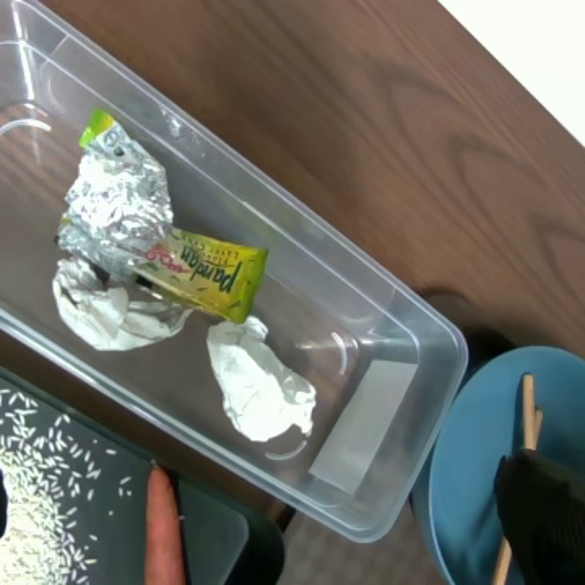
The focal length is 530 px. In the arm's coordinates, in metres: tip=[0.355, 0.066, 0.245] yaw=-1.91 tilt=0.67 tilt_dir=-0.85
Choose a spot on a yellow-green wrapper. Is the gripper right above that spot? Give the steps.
Yellow-green wrapper: at (205, 270)
Going straight down, the gripper lands at: (104, 394)
Offset right in the picture ≈ 0.055 m
Offset up in the picture ≈ 0.075 m
Picture right, in the arm's axes = (cos(yaw), sin(yaw)) = (cos(-1.91), sin(-1.91)) = (-0.333, -0.943)
Picture up, in the arm's axes = (-sin(yaw), cos(yaw)) = (0.943, -0.333)
Move = offset right * picture right + offset up * picture up = 0.055 * (-0.333, -0.943) + 0.075 * (0.943, -0.333) = (0.052, -0.077) m
Target = tip + move = (0.355, 0.066) + (0.052, -0.077) = (0.407, -0.011) m
Length of the move = sqrt(0.052^2 + (-0.077)^2) = 0.093 m
Lined up (within 0.02 m)? 0.093 >= 0.02, so no
